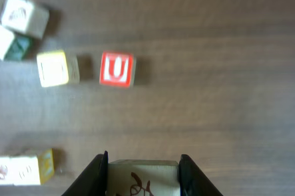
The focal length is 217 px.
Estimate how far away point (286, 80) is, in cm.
22.4
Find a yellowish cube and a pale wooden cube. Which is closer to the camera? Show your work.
Yellowish cube: at (57, 69), depth ≈ 21.2 cm
Pale wooden cube: at (140, 186), depth ≈ 8.2 cm
Comparison: 8.2 < 21.2
Answer: pale wooden cube
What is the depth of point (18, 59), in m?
0.240
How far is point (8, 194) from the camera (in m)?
0.255
